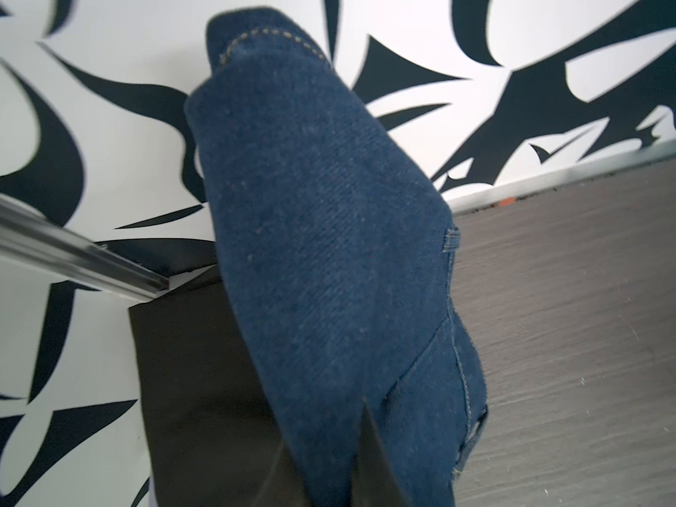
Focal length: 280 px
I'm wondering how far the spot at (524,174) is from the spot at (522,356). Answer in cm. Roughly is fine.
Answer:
24 cm
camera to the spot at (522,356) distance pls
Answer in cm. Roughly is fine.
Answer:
34 cm
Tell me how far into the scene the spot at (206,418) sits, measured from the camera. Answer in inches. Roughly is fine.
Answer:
10 in
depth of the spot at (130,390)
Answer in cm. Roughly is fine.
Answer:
37 cm
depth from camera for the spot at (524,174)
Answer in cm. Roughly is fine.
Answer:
43 cm
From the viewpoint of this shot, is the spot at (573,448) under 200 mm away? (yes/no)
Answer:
no
